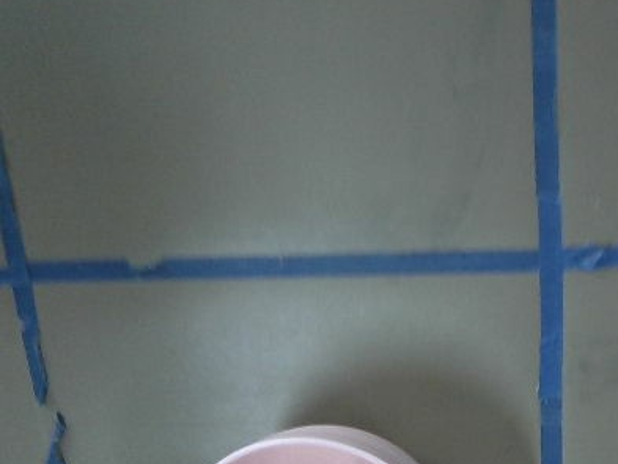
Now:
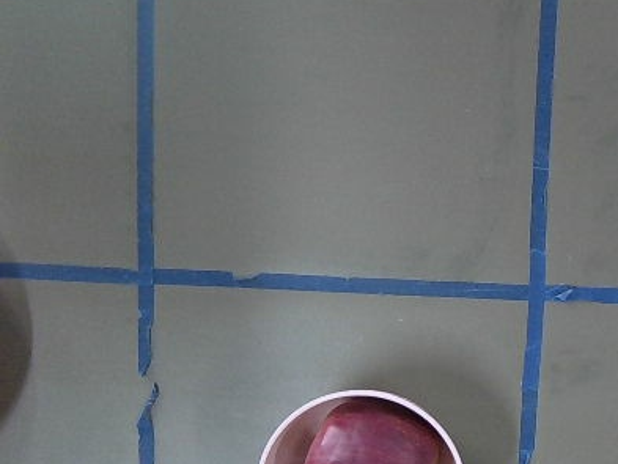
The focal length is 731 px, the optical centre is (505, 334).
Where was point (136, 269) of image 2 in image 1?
[5, 265]
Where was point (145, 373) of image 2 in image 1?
[43, 401]
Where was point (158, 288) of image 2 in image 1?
[37, 289]
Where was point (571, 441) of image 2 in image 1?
[614, 463]
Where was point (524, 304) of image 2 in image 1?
[533, 277]
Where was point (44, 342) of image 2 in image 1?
out of view
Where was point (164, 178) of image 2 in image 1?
[16, 137]
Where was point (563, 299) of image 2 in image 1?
[591, 267]
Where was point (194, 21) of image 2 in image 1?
out of view
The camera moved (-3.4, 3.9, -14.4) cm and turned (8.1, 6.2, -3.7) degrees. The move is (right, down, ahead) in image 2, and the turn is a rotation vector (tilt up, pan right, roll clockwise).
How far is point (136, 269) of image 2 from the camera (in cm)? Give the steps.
In image 1: (5, 265)
Lens distortion: small
With the camera's turn undone = (5, 265) rotated by (-8.1, -6.2, 3.7) degrees = (-114, 330)
Shift in x = -114 - 136 = -250 px
Pixels from centre = -114 - 505 = -619 px
Depth = (focal length * move right - pixels from centre * move ahead) / shift = (731 * (-3.4) - (-619) * (-14.4)) / (-250) = (-2485.4 - 8913.6) / (-250) = -11399 / (-250) = 45.6 cm
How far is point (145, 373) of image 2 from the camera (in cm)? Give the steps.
In image 1: (43, 401)
Lens distortion: small
With the camera's turn undone = (43, 401) rotated by (-8.1, -6.2, 3.7) degrees = (-96, 481)
Shift in x = -96 - 145 = -241 px
Pixels from centre = -96 - 505 = -601 px
Depth = (focal length * move right - pixels from centre * move ahead) / shift = (731 * (-3.4) - (-601) * (-14.4)) / (-241) = (-2485.4 - 8654.4) / (-241) = -11139.8 / (-241) = 46.2 cm
